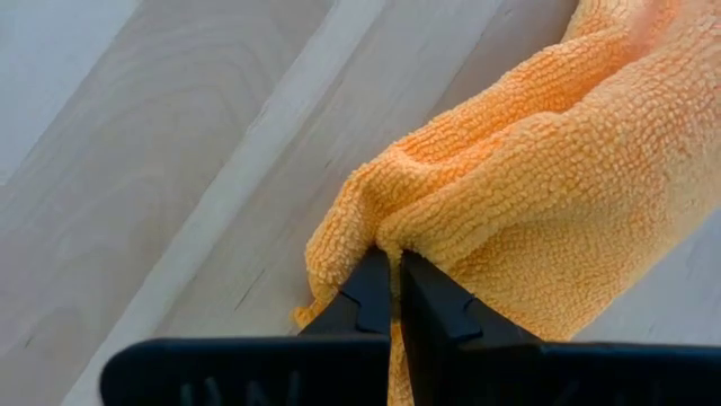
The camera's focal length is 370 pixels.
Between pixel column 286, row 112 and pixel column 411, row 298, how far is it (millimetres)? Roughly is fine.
71
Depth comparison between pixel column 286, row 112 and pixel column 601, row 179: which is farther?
pixel column 286, row 112
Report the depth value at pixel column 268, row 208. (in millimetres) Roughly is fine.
117
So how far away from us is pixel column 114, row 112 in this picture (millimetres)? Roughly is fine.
110
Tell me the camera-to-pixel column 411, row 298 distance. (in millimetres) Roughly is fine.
86
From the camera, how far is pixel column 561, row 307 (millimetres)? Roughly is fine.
112
